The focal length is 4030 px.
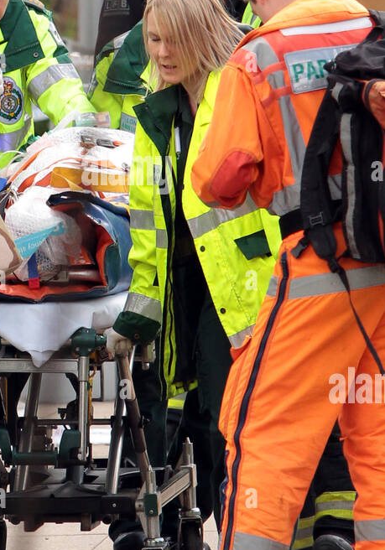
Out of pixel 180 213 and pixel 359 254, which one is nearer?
pixel 359 254

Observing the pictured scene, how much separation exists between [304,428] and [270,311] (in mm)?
318

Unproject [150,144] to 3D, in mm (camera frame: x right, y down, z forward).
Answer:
(-124, -384, 11870)

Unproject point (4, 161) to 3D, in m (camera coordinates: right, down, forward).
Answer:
(-0.66, -0.40, 14.20)

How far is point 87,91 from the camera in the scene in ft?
49.7

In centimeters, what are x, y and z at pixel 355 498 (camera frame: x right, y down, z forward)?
(49, 67, 1205)

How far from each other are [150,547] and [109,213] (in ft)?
3.57

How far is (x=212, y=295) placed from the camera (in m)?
11.5

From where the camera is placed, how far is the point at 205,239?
11.6m

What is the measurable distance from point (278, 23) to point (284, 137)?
295mm

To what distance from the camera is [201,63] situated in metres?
11.7

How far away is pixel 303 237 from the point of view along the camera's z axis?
10.3 metres

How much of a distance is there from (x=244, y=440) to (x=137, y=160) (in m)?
1.84

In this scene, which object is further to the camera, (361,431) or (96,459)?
(96,459)

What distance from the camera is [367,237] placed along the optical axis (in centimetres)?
1006

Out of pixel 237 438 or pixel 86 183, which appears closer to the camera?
pixel 237 438

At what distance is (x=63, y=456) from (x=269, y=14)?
1.85 metres

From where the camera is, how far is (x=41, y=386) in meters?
13.0

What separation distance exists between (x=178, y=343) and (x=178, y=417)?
1808 mm

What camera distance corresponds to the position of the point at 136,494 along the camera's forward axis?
12.1 m

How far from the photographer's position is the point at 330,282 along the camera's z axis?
10204mm
